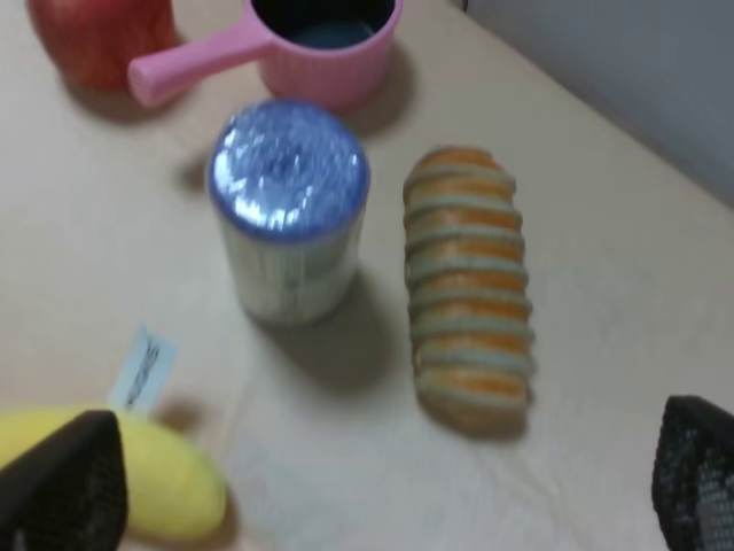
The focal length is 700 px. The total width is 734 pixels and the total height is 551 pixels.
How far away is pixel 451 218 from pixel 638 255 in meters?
0.123

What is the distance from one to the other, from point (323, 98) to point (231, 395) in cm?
17.4

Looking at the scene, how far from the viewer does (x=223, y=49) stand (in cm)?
35.1

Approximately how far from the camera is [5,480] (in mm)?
83

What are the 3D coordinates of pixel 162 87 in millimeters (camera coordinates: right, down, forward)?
(-99, -90, 336)

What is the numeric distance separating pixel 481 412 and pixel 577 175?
16.7cm

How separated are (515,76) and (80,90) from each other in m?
0.258

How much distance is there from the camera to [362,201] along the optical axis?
27.4cm

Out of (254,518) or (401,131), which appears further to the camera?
(401,131)

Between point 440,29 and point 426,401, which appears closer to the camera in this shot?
point 426,401

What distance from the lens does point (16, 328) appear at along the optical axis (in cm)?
34.8

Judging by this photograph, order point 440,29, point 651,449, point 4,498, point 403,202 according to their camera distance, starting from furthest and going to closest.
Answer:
point 440,29
point 403,202
point 651,449
point 4,498

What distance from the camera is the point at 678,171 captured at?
42.3 centimetres

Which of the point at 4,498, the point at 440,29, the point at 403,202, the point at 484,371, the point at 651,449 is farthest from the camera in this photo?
the point at 440,29

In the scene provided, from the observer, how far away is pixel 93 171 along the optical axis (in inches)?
15.17

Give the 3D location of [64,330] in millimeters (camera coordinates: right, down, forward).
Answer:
(-151, 27, 350)

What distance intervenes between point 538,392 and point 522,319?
0.047 meters

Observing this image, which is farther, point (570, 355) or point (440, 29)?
point (440, 29)

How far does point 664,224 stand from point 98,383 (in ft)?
1.050

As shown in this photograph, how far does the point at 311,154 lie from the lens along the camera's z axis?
274 mm

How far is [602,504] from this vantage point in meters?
0.344

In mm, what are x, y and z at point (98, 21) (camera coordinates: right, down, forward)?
(-136, -127, 353)

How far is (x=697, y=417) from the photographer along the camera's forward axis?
3.85 inches
